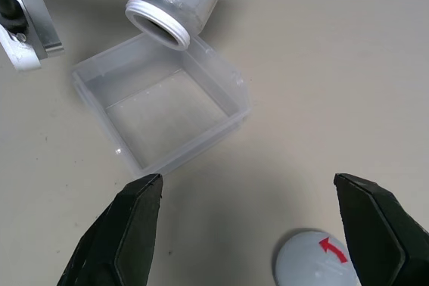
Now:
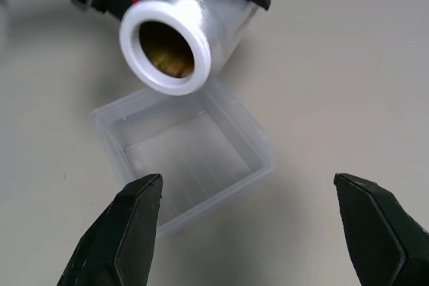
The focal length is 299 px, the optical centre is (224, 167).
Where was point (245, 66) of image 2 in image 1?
[224, 20]
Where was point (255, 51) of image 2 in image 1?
[234, 4]
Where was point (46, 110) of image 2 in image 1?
[21, 74]
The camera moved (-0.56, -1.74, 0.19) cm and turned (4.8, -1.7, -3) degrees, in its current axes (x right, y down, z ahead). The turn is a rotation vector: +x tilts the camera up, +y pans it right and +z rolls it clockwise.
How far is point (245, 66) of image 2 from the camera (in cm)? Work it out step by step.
Same point in image 1: (224, 20)
Lens distortion: small
With the camera's turn undone = (224, 20) rotated by (-4.8, 1.7, 3) degrees = (239, 50)
Disparity in y = 50 - 66 = -16 px
Pixels from centre = 50 - 167 = -117 px
Depth = (focal length × move down - pixels from centre × move ahead) / disparity = (299 × (-1.74) - (-117) × 0.19) / (-16) = (-520.26 - (-22.23)) / (-16) = -498.03 / (-16) = 31.1 cm
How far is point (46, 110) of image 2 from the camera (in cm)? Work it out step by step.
Same point in image 1: (21, 74)
Lens distortion: small
With the camera's turn undone = (21, 74) rotated by (-4.8, 1.7, 3) degrees = (42, 93)
Disparity in y = 93 - 110 = -17 px
Pixels from centre = 93 - 167 = -74 px
Depth = (focal length × move down - pixels from centre × move ahead) / disparity = (299 × (-1.74) - (-74) × 0.19) / (-17) = (-520.26 - (-14.06)) / (-17) = -506.2 / (-17) = 29.8 cm
